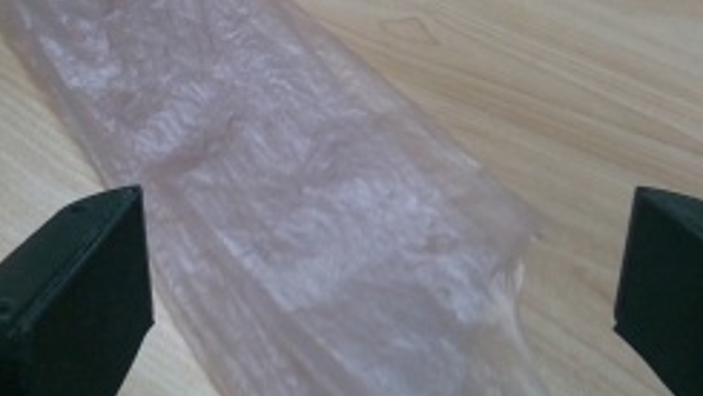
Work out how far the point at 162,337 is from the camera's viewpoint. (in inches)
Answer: Somewhere near 6.1 inches.
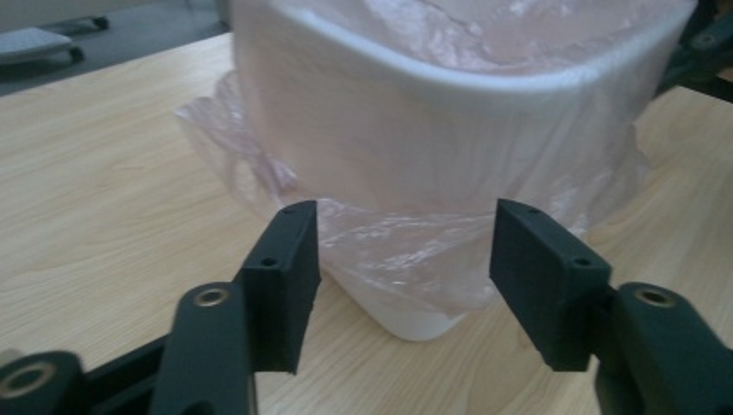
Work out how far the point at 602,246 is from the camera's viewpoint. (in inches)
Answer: Somewhere near 9.9 inches.
